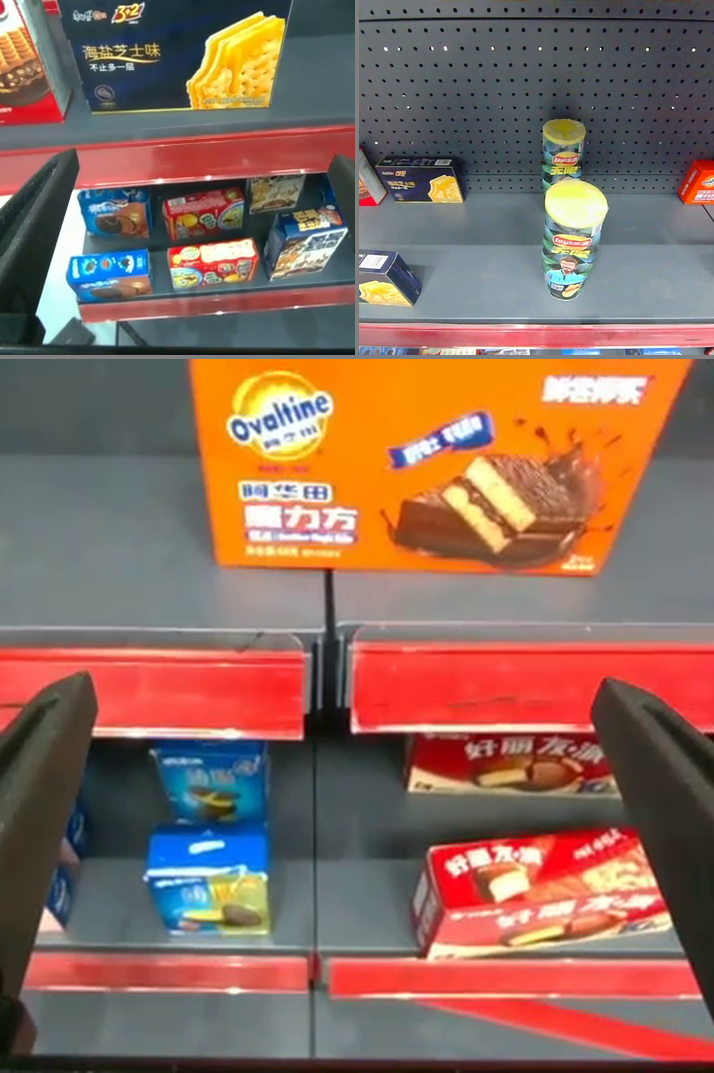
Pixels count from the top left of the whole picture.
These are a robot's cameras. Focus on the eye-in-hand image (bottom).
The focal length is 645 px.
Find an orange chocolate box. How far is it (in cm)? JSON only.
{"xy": [435, 459], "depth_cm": 27.2}
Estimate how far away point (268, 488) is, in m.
0.285
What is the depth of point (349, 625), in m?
0.297
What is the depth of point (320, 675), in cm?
30.2
